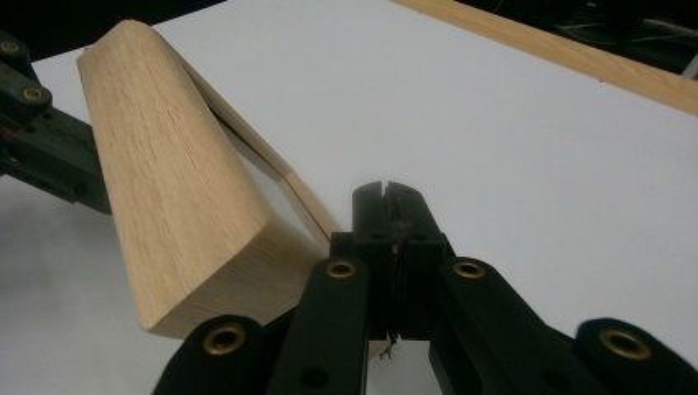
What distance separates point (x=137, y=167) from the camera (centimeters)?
7.5 cm
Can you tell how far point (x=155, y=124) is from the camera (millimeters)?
80 mm
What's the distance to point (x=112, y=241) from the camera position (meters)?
0.212 m
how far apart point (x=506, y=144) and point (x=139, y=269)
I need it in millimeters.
243 mm
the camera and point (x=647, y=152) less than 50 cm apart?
yes
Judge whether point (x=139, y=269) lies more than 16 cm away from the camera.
no
